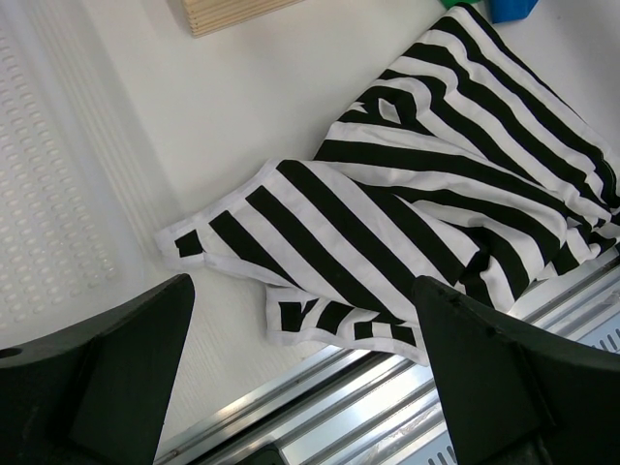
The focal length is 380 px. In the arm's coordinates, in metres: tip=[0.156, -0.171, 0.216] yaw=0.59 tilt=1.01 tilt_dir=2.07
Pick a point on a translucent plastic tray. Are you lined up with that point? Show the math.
Translucent plastic tray: pixel (48, 222)
Spot straight below the gripper: (278, 286)
Error right in the image ≈ -0.202 m
Error up in the image ≈ 0.053 m
Image right, in the arm's axes = (cos(yaw), sin(yaw)) = (cos(0.59), sin(0.59)) = (0.831, 0.556)
Image up, in the arm's axes = (-sin(yaw), cos(yaw)) = (-0.556, 0.831)
Move = error right × image right + error up × image up = -0.202 × (0.831, 0.556) + 0.053 × (-0.556, 0.831) = (-0.197, -0.068) m
Goal = tip + move = (0.156, -0.171) + (-0.197, -0.068) = (-0.041, -0.239) m
Distance to move = √((-0.197)² + (-0.068)²) = 0.208 m
Lined up (within 0.02 m)? 0.208 ≥ 0.02, so no
